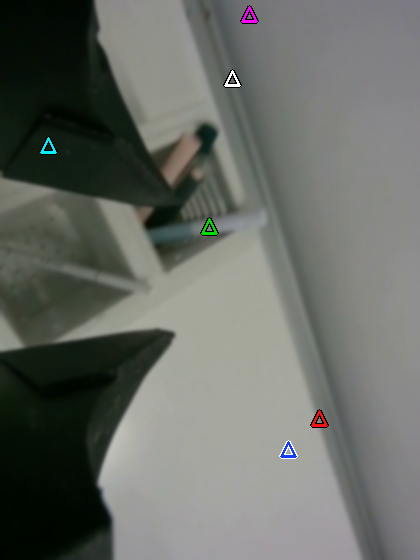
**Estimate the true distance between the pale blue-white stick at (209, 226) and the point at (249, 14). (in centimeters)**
about 28.7 centimetres

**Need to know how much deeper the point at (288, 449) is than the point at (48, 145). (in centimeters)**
about 39.6 centimetres

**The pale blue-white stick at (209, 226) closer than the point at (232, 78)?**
yes

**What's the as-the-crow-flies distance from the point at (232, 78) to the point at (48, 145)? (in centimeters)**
about 39.3 centimetres

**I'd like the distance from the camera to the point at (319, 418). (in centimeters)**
about 51.9 centimetres

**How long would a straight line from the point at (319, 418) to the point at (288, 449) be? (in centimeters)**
about 7.2 centimetres

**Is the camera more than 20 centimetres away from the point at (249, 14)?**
yes

